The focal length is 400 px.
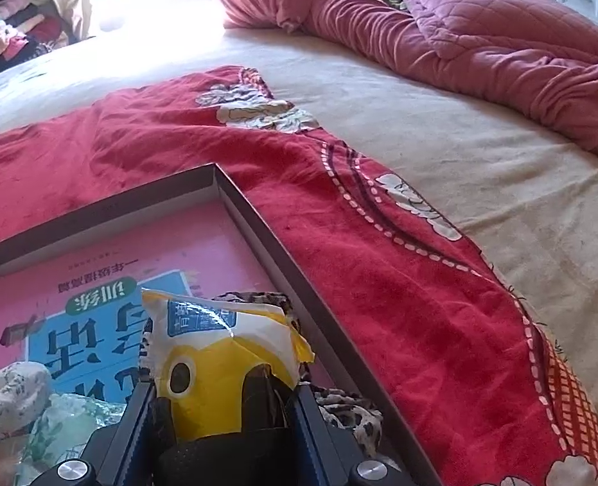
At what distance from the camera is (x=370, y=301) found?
0.221 m

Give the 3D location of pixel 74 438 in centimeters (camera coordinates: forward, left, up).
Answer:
(9.9, 7.0, -6.1)

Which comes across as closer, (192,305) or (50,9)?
(192,305)

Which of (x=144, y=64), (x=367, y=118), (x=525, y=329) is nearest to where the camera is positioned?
(x=525, y=329)

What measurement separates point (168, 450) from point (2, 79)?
1680mm

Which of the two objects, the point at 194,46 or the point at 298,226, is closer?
the point at 298,226

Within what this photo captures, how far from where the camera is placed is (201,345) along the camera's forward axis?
0.103 metres

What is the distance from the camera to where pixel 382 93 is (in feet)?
1.665

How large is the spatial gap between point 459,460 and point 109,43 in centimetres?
145.0

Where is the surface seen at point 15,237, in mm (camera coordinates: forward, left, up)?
(245, 211, 10)

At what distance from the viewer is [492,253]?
9.92 inches

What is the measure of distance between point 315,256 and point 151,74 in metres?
0.613

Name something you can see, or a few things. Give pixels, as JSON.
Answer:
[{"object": "rumpled pink quilt", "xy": [523, 18]}, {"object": "black band", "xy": [224, 475]}]

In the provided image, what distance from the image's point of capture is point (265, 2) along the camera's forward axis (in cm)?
82.7

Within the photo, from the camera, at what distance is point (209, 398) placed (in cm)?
9.3

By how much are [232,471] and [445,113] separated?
0.466 m

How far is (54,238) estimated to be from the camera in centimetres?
26.0

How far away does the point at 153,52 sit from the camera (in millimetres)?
850
